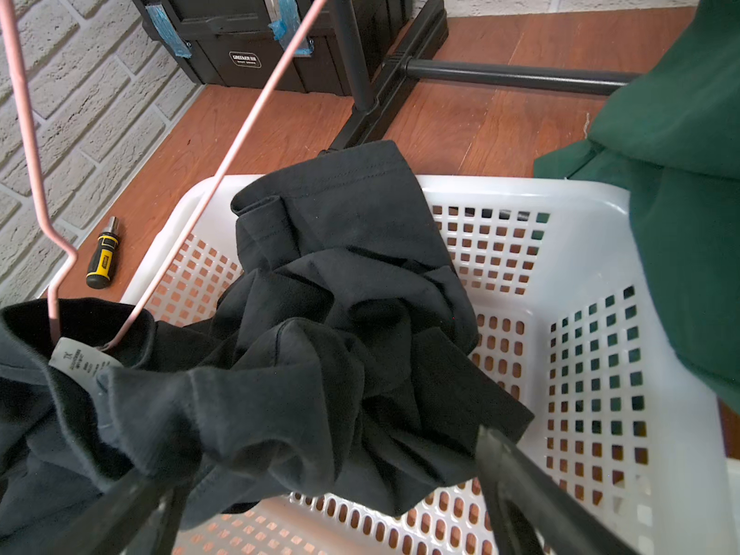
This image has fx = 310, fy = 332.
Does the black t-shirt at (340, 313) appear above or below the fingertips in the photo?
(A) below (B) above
(B)

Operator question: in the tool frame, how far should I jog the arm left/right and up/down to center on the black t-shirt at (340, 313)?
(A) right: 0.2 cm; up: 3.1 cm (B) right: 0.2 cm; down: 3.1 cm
(B)

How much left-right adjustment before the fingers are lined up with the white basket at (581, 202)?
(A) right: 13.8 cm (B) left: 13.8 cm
(A)

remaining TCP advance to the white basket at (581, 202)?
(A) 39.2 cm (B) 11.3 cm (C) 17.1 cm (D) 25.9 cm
(B)

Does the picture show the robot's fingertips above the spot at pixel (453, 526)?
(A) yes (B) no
(A)

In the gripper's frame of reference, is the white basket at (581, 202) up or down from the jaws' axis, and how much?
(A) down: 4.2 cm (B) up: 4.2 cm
(B)

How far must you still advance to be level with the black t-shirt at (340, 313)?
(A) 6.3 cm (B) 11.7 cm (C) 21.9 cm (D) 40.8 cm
(B)

